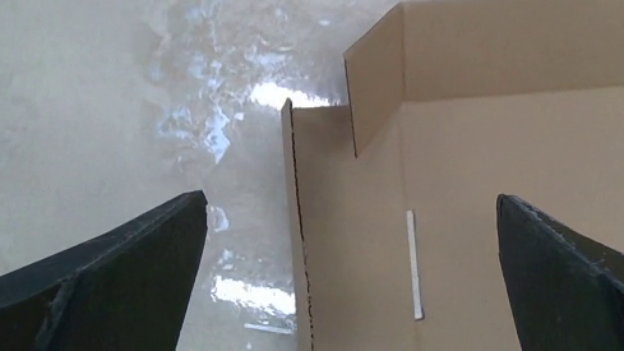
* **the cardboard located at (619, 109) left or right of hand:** right
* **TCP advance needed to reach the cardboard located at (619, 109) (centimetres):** 11.3
